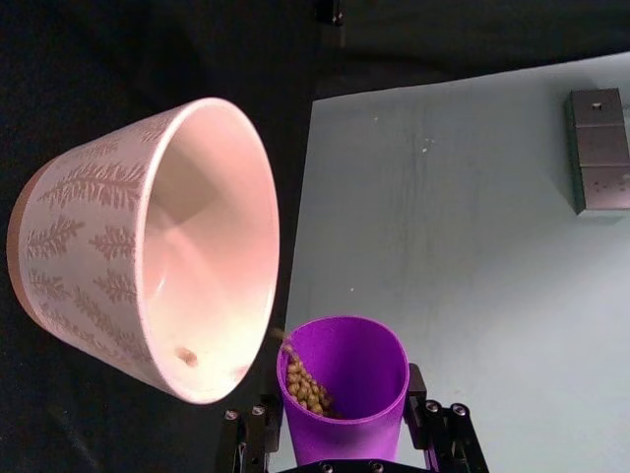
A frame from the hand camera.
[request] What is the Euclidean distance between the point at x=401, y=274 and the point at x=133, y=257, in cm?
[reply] ~70.2 cm
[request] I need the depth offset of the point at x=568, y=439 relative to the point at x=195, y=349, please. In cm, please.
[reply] That's about 43.4 cm.
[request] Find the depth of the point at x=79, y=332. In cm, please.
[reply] Close to 14.3 cm.
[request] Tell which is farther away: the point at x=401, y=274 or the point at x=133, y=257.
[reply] The point at x=401, y=274 is the more distant one.
